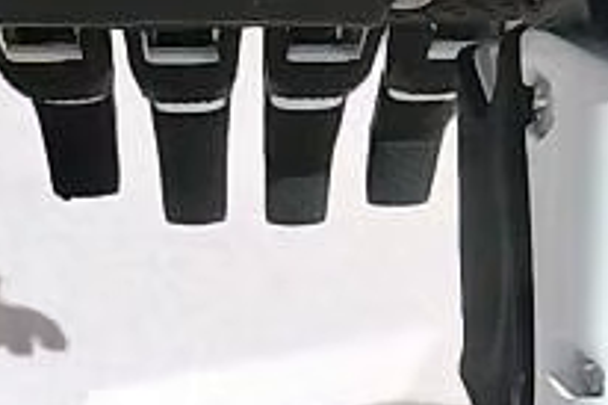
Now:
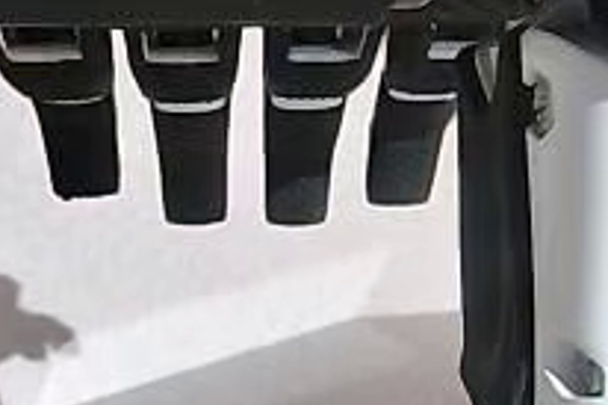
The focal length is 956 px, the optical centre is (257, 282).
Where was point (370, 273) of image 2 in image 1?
[412, 358]
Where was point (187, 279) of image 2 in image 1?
[235, 340]
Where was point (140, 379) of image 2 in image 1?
out of view
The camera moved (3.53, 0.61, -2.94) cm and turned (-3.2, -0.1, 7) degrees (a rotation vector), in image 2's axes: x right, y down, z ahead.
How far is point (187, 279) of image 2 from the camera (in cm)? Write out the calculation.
Match in image 1: (235, 340)
Lens distortion: small
Corrected for the turn = (235, 340) rotated by (3.2, 0.1, -7) degrees = (241, 289)
Shift in x = 241 − 187 = 54 px
Pixels from centre = 241 − 257 = -16 px
Depth = (focal length × move right − pixels from centre × move ahead) / shift = (956 × 3.53 − (-16) × (-2.94)) / 54 = (3374.68 − 47.04) / 54 = 3327.64 / 54 = 61.6 cm
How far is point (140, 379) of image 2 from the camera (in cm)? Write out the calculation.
Match in image 1: out of view, so can't triangulate
Depth ≈ 59.6 cm
